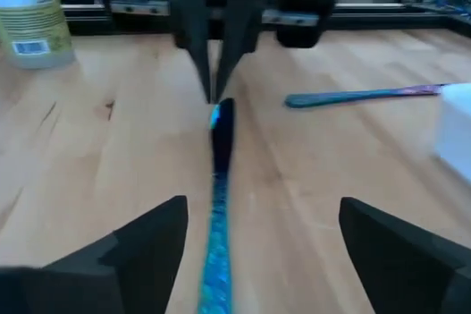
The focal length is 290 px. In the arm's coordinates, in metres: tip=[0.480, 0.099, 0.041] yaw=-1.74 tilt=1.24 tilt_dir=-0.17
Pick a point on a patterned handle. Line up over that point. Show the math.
Patterned handle: pixel (216, 259)
Going straight down, the gripper lands at: (259, 284)
Offset right in the picture ≈ -0.021 m
Offset up in the picture ≈ 0.013 m
Picture right, in the arm's axes = (cos(yaw), sin(yaw)) = (cos(-1.74), sin(-1.74)) = (-0.168, -0.986)
Picture up, in the arm's axes = (-sin(yaw), cos(yaw)) = (0.986, -0.168)
Move = offset right * picture right + offset up * picture up = -0.021 * (-0.168, -0.986) + 0.013 * (0.986, -0.168) = (0.016, 0.019) m
Goal = tip + move = (0.480, 0.099) + (0.016, 0.019) = (0.496, 0.118) m
Length of the move = sqrt(0.016^2 + 0.019^2) = 0.025 m
Already lined up (within 0.02 m)? 0.025 >= 0.02, so no
